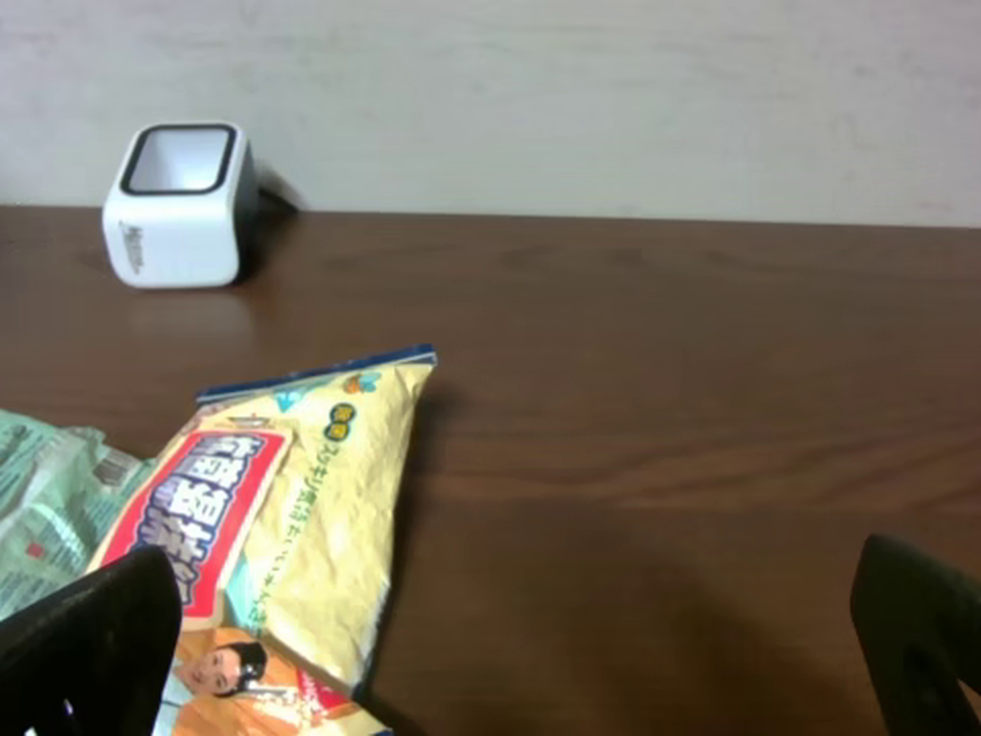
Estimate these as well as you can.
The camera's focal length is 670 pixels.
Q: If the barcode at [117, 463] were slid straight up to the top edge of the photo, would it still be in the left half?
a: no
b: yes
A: b
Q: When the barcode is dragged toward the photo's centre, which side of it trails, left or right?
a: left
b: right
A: a
